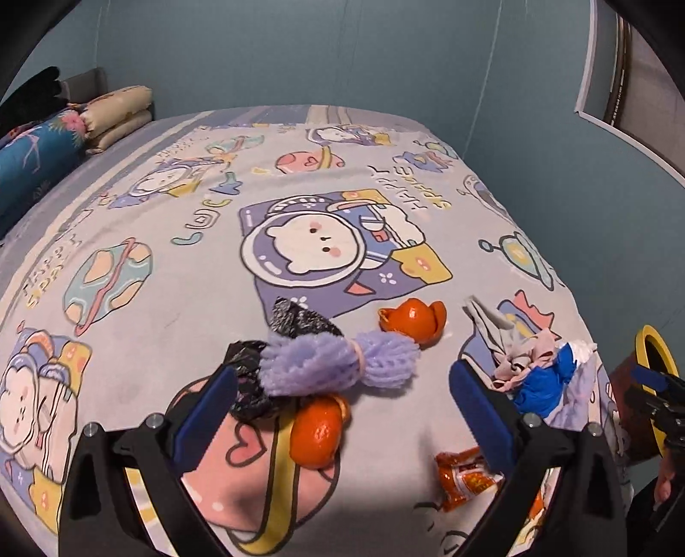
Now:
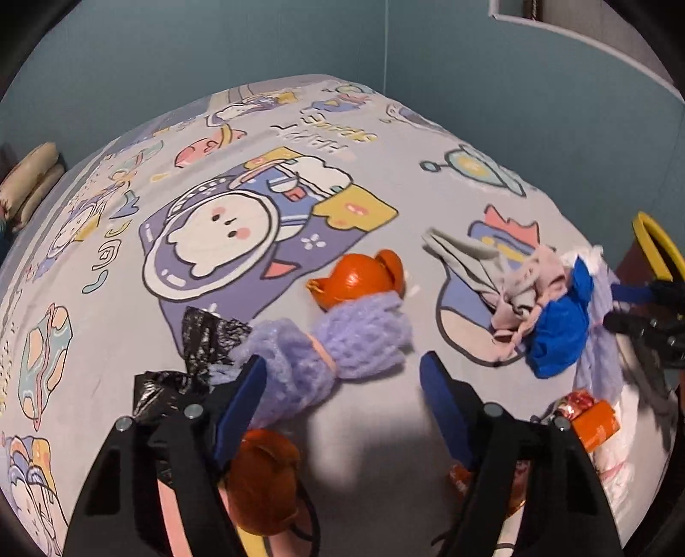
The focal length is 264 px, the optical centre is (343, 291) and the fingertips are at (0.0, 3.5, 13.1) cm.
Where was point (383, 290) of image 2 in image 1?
[427, 331]
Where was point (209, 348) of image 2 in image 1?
[291, 327]
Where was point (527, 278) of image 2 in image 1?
[526, 347]
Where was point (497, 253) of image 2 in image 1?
[513, 327]
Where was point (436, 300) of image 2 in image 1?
[461, 346]
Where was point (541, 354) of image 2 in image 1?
[521, 402]
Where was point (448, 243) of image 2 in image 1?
[481, 310]
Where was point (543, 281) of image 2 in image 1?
[537, 352]
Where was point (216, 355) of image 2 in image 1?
[296, 334]
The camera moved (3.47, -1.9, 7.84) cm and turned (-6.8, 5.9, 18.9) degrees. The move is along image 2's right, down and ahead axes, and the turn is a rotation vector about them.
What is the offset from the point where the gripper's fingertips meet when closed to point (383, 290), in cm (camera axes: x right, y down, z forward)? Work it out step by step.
Same point in image 1: (427, 331)
Lens distortion: too large to triangulate
Depth by eye ≈ 17.3 cm
Right of the camera = (x - centre x) * depth / focal length = (383 - 343) * 17.3 / 264 = 2.6 cm
Down from the camera = (y - centre y) * depth / focal length = (290 - 291) * 17.3 / 264 = -0.1 cm
From the fingertips = (right, down, depth) - fingertips = (2.6, -0.1, 17.3) - (0.0, 3.5, 13.1) = (2.6, -3.6, 4.2) cm
Would the fingertips close on that exact spot? no
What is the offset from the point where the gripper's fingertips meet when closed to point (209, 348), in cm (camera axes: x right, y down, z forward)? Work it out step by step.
Same point in image 1: (291, 327)
Lens distortion: too large to triangulate
Depth by eye ≈ 15.7 cm
Right of the camera ≈ -8.9 cm
Down from the camera ≈ 3.8 cm
From the fingertips = (right, down, depth) - fingertips = (-8.9, 3.8, 15.7) - (0.0, 3.5, 13.1) = (-8.9, 0.3, 2.6) cm
Would the fingertips close on that exact spot? no
